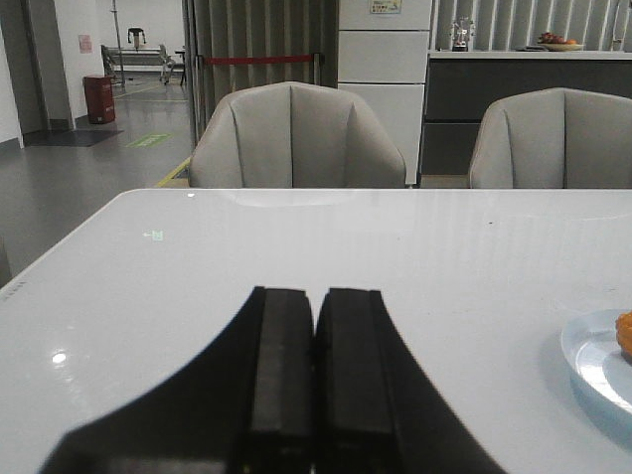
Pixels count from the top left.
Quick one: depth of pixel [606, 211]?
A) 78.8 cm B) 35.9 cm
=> A)
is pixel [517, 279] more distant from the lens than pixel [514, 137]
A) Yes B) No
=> B)
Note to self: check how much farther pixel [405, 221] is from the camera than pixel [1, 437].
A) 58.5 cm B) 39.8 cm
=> B)
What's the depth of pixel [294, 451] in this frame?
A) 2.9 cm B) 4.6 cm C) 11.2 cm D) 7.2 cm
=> D)
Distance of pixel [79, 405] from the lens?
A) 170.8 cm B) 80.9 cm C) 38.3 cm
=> C)
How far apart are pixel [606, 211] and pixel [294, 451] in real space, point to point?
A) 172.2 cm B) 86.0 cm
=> B)
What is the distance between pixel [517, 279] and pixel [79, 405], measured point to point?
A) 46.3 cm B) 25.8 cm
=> A)
